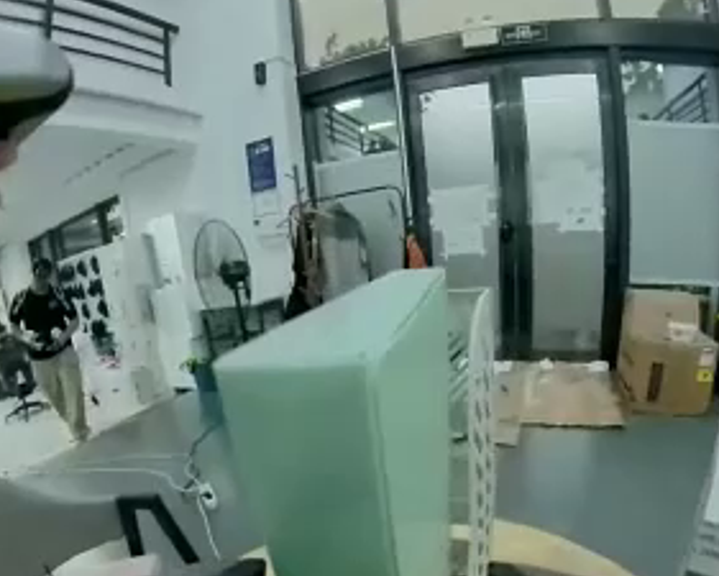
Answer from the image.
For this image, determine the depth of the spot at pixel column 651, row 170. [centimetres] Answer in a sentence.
The z-distance from the camera to the spot at pixel column 651, row 170 is 235.5 centimetres.
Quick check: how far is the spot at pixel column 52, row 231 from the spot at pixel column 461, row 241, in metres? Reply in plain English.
Straight-line distance, the spot at pixel column 52, row 231 to the spot at pixel column 461, row 241: 6.135 metres.
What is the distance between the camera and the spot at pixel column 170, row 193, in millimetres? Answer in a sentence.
The spot at pixel column 170, row 193 appears at a camera distance of 3745 millimetres.
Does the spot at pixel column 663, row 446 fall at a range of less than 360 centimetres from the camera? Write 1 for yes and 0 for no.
1
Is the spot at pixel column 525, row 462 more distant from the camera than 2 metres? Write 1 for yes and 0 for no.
0
